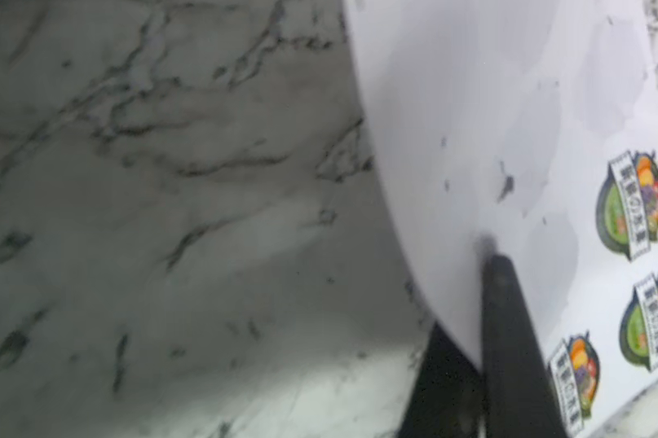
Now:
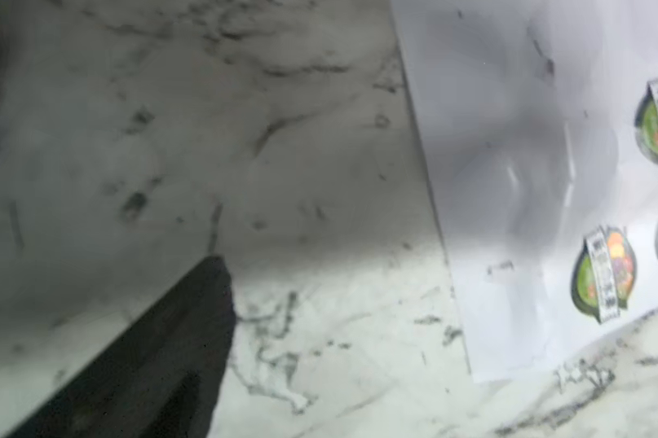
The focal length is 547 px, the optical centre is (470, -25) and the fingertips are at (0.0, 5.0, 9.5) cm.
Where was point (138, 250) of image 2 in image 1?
[20, 399]
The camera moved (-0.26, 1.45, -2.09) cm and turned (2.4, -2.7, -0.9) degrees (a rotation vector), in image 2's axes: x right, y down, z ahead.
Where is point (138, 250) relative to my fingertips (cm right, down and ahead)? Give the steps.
Same point in image 1: (20, 399)
Lens distortion: small
Without the rotation = (20, 399) rotated by (-2.4, 2.7, 0.9) degrees = (41, 413)
Shift in y = 413 - 250 = 163 px
Pixels from centre = 413 - (-25) = 438 px
Depth = (focal length × move down - pixels from centre × move ahead) / shift = (547 × 1.45 - 438 × (-2.09)) / 163 = (793.15 - (-915.42)) / 163 = 1708.57 / 163 = 10.5 cm
Right of the camera ≈ -6.4 cm
Down from the camera ≈ 5.0 cm
From the fingertips = (right, down, depth) - fingertips = (-6.4, 5.0, 10.5) - (0.0, 5.0, 9.5) = (-6.4, 0.0, 1.0) cm
Between the fingers? no
